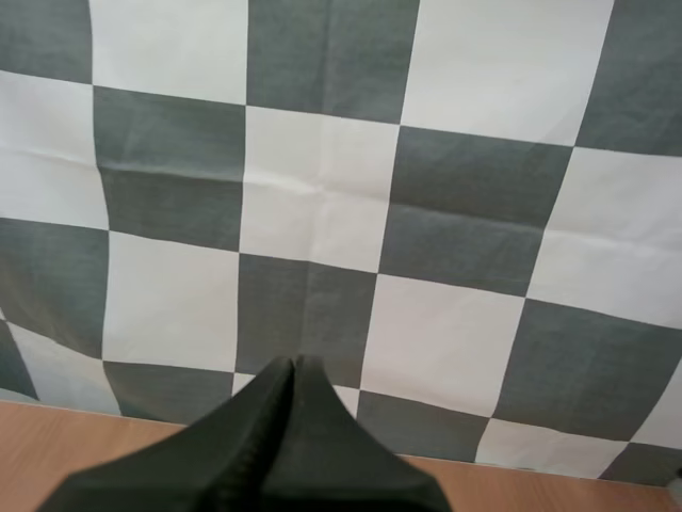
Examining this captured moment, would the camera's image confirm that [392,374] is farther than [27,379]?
No

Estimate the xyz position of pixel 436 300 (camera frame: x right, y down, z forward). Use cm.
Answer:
(10.1, 4.3, 45.1)

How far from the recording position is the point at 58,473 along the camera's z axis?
17.49 inches

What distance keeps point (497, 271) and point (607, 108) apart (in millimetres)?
176

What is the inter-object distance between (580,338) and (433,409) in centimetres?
18.2

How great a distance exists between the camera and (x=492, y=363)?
1.509 ft

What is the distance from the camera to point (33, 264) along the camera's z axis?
475mm

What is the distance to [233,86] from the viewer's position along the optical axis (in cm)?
40.8

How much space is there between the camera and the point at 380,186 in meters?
0.422

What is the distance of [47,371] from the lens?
1.809ft

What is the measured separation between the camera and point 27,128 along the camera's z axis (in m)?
0.431

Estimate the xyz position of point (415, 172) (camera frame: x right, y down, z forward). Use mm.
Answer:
(71, -87, 409)

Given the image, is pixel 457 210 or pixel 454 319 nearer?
pixel 457 210

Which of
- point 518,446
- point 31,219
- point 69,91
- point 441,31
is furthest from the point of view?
point 518,446

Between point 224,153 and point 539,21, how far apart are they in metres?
0.317

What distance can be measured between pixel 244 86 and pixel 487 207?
10.57 inches

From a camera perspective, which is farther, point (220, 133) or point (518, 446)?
point (518, 446)

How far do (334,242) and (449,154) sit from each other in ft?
0.490

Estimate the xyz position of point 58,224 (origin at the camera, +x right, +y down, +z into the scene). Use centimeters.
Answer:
(-32.4, -4.1, 46.5)

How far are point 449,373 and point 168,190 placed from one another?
374 mm

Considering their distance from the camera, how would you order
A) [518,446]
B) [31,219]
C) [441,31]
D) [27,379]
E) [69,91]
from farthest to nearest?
[27,379] > [518,446] > [31,219] > [69,91] > [441,31]

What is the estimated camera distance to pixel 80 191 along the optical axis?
1.484 feet

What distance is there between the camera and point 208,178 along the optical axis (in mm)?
440
